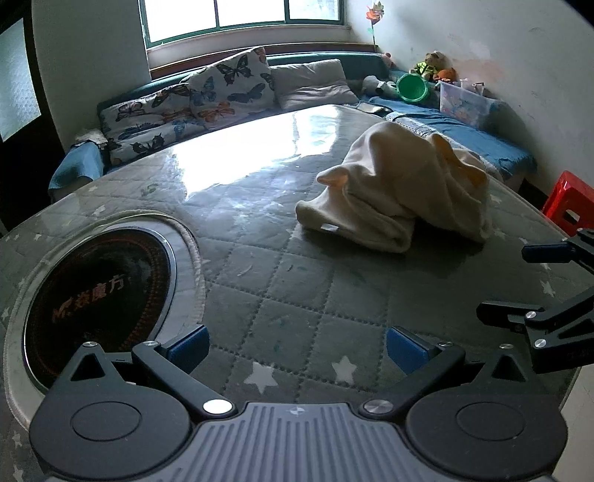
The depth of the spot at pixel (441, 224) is 24 centimeters.
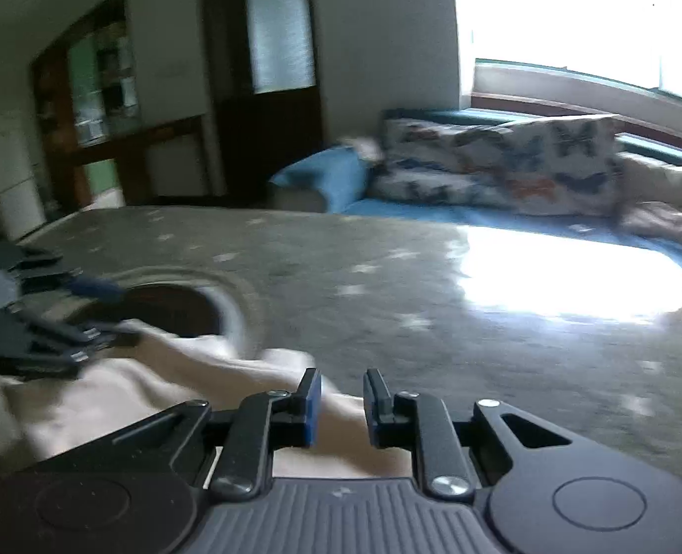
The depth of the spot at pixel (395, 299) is 32 centimeters.
